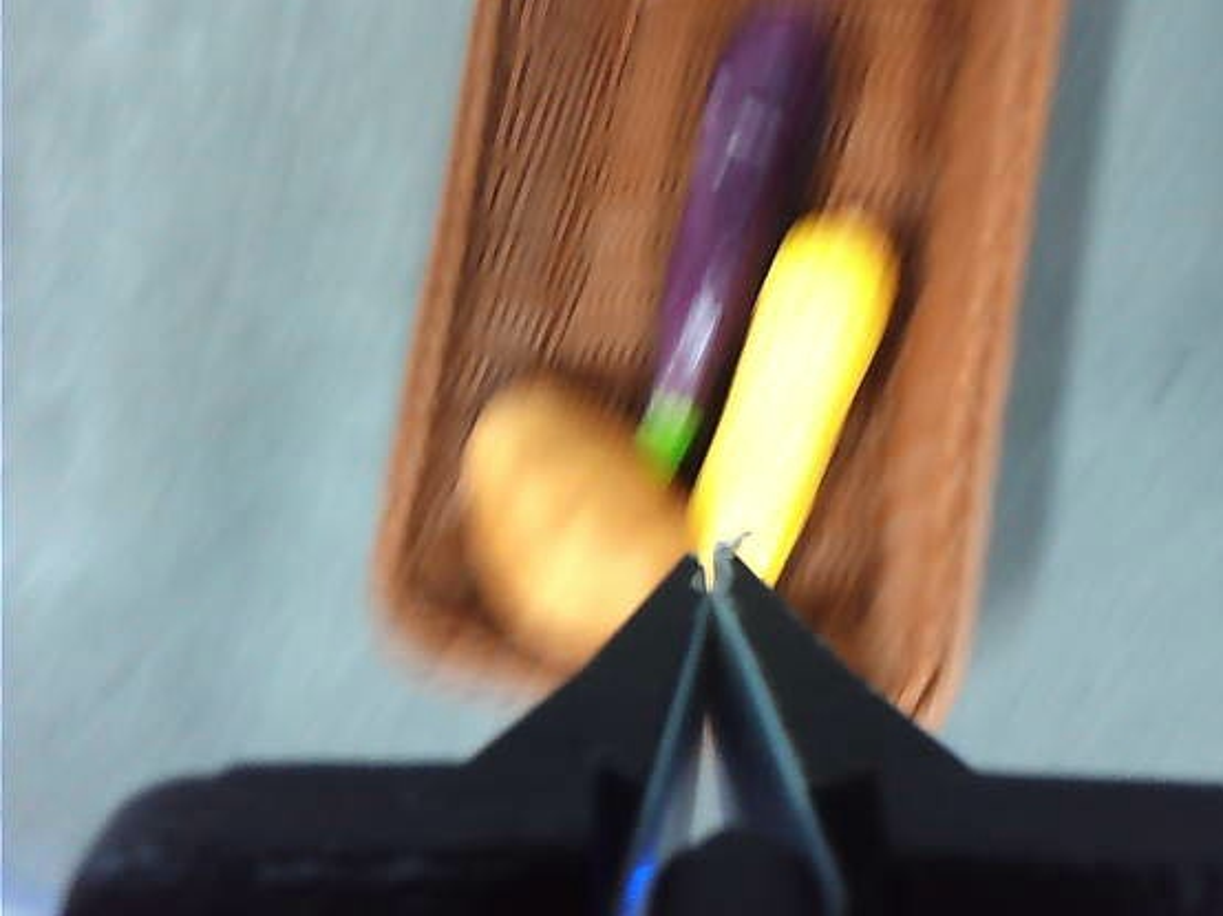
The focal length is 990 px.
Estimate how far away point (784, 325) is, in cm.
31.2
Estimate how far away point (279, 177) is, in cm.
43.2
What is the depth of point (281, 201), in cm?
43.0
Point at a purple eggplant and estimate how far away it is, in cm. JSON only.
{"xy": [740, 188], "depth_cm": 32.4}
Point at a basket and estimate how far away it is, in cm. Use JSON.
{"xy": [552, 146], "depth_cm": 36.1}
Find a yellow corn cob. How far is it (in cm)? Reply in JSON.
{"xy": [806, 376], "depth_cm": 30.9}
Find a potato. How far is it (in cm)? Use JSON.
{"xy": [561, 533], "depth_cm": 29.2}
